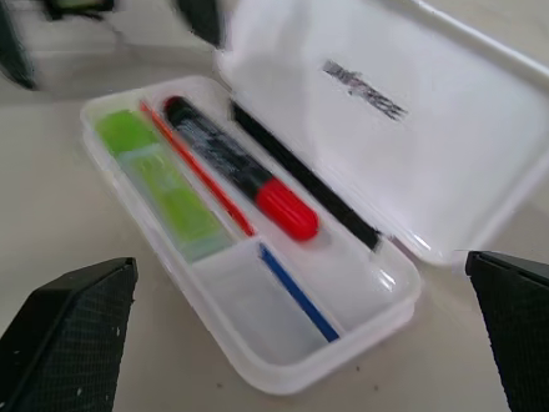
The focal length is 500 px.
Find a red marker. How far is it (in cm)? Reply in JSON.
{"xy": [276, 200], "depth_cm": 23.9}
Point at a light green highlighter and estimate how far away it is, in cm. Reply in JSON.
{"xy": [199, 234], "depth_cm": 22.5}
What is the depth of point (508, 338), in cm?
8.7
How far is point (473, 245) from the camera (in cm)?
20.5
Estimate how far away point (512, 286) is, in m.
0.087
